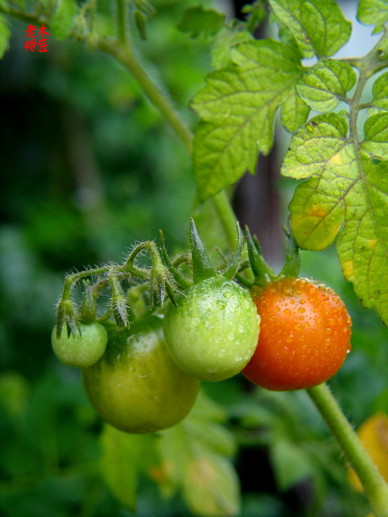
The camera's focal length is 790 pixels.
Where along the depth axis is the green leaf located at x=240, y=112, counting from the camera, in inches? Roughly is fine.
=> around 9 inches
Find out if the tomato located at x=139, y=380 is farther than 6 inches from the camera
Yes or no?
=> yes
What is the depth value of the green sepal located at x=200, y=257, in inches? Roughly is fine.
=> around 8 inches
Determine the distance from pixel x=387, y=245 to the green leaf located at x=240, y=112. Report lengths in inches. Roughly is fine.
=> around 2 inches
For this image, determine the depth of pixel x=181, y=395. Report lengths in inches. Roughly is fine.
=> around 9 inches
Find the real distance, not the image one, between pixel x=309, y=297 and pixel x=181, y=395. Report lengths in inches. Roughly is fine.
=> around 2 inches
